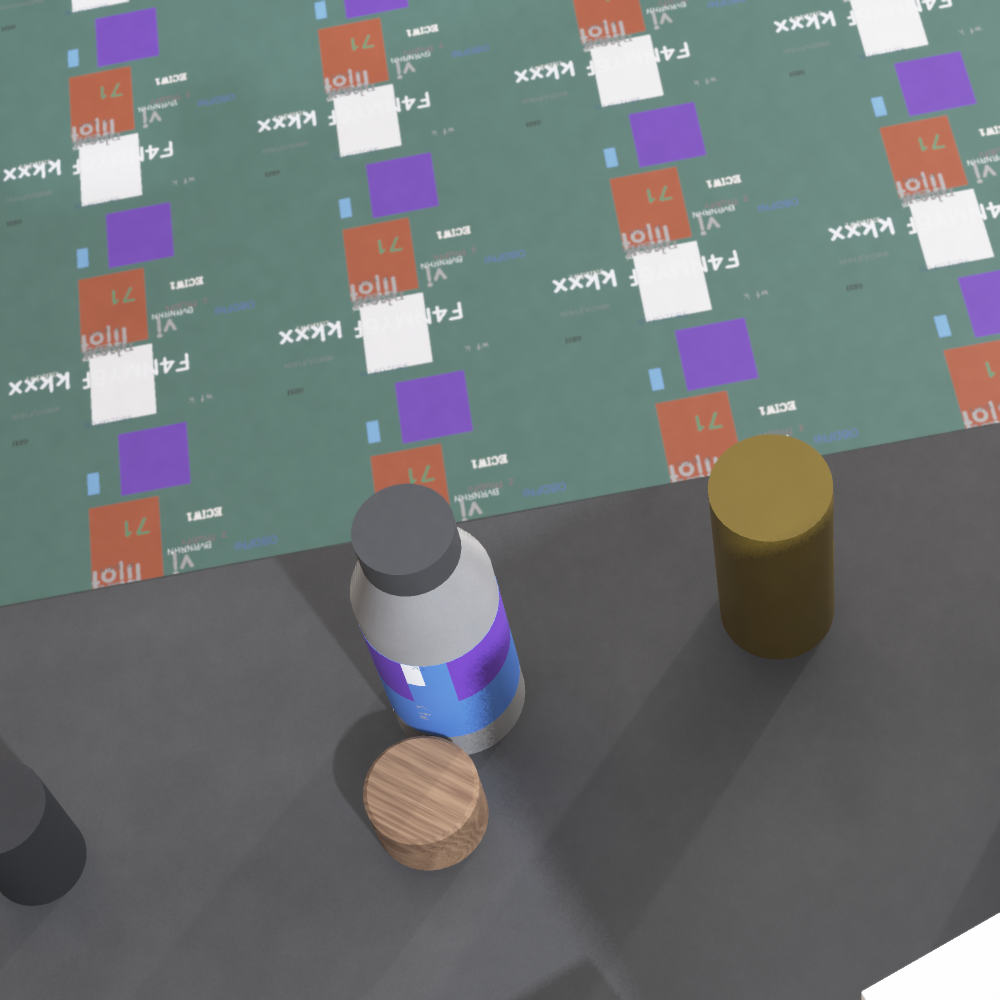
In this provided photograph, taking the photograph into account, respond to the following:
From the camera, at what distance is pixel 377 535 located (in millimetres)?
647

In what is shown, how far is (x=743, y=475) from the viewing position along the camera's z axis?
2.227 ft

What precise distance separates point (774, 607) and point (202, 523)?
1088 millimetres

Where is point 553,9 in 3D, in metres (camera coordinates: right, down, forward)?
(0.046, -0.423, 1.961)

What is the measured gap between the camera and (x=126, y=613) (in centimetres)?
77.4

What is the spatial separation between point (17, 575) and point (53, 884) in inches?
41.49

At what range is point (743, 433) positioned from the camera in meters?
1.721

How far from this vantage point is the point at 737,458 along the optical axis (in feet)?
2.238

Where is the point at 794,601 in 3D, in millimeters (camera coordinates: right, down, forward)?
(91, 31, 700)

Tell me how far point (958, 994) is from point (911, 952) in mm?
236

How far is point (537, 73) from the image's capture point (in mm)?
1927

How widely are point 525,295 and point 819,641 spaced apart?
1.102 metres

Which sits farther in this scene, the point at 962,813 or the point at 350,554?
the point at 350,554

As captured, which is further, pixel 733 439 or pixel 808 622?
pixel 733 439

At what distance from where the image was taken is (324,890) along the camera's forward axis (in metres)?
0.713

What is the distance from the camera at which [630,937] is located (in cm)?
69.3

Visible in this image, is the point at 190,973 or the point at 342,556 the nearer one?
the point at 190,973

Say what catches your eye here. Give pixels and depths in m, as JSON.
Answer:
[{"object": "cylinder", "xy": [426, 802], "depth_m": 0.698}]
